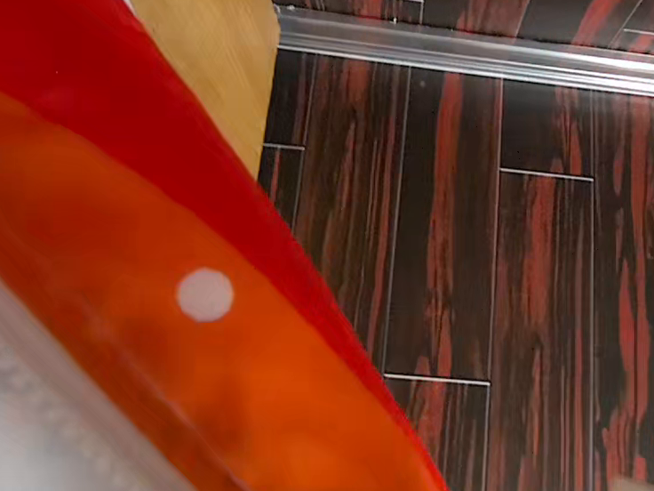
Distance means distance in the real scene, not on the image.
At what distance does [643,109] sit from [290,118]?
1.378ft

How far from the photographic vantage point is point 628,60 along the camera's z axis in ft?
2.116

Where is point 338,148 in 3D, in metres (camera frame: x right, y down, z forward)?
(0.019, -0.103, 0.685)

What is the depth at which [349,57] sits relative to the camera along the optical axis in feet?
2.320

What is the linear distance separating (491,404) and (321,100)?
1.207ft

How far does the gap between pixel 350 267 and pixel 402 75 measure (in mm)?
223

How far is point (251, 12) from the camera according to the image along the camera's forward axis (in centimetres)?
55.5

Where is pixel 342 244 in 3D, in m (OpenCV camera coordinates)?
(0.024, -0.001, 0.660)

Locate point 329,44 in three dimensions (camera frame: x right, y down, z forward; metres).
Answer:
(0.009, -0.217, 0.698)

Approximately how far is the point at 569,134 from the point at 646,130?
0.315ft

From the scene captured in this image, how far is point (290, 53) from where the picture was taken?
715 millimetres

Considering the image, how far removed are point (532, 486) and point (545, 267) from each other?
215mm

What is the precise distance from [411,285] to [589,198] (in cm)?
22.6

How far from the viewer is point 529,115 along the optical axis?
0.672 meters

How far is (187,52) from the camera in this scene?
16.45 inches

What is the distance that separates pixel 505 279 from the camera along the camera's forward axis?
2.075 ft

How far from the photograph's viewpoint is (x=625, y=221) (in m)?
0.632

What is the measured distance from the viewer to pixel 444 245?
0.648m
